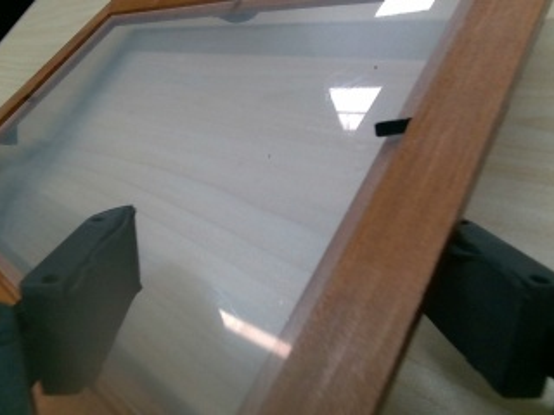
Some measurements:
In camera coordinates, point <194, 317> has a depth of 14 cm.
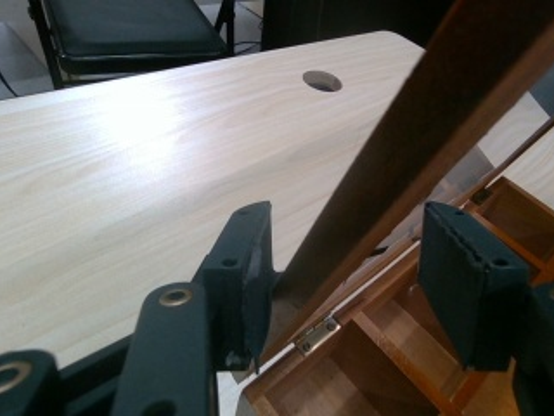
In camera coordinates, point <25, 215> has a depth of 26 cm.
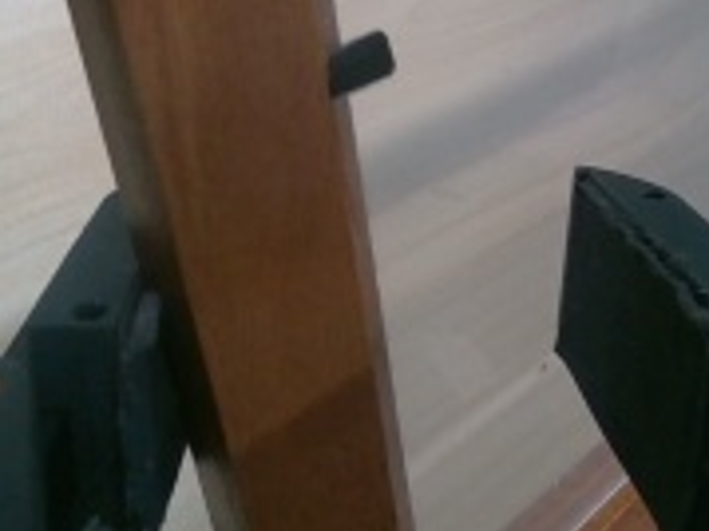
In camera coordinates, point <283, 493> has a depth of 8 cm.
